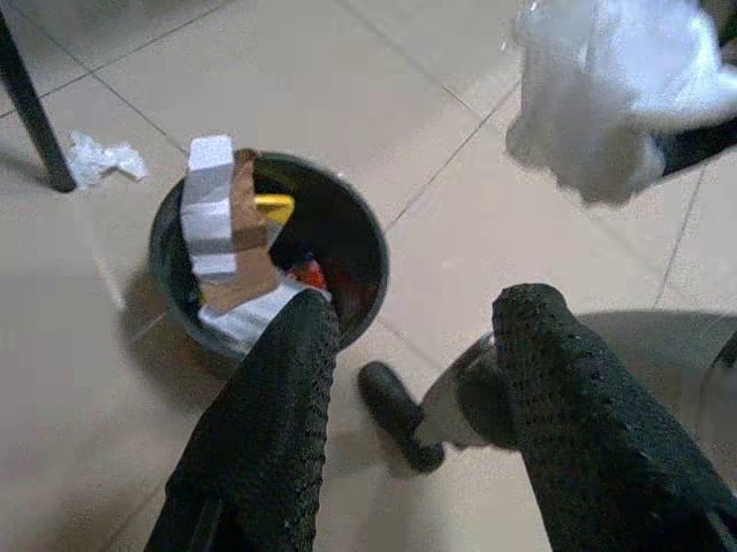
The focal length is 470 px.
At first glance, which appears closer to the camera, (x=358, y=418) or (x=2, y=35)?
(x=2, y=35)

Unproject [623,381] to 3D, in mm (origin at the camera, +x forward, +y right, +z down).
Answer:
(67, 36, 15)

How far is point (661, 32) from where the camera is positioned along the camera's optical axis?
0.436ft

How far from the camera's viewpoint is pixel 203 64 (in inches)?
33.55

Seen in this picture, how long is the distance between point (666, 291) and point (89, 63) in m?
1.200

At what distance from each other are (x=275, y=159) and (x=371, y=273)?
174mm

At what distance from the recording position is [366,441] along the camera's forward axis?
0.688 m

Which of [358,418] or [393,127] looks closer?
[358,418]

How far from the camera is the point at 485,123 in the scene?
102.9 cm

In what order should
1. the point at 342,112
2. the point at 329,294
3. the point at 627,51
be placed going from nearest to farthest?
the point at 627,51 → the point at 329,294 → the point at 342,112

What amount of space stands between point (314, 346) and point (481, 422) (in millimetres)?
377

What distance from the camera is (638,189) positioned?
0.475 ft

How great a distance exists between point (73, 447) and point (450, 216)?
69.5 cm

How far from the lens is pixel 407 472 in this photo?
687 millimetres

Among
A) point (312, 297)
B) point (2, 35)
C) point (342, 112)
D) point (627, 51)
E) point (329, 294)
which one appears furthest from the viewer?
point (342, 112)

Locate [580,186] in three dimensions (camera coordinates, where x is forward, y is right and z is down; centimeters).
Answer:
(15.4, 6.9, -2.9)

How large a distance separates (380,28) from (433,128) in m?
0.273

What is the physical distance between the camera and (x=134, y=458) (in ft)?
1.911

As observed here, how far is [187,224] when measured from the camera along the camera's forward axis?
1.651 ft

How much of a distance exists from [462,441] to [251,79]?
29.05 inches

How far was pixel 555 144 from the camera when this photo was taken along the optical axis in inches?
5.88

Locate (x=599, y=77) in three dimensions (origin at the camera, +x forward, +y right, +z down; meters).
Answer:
(0.131, 0.064, -0.056)

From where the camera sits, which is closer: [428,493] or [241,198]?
[241,198]
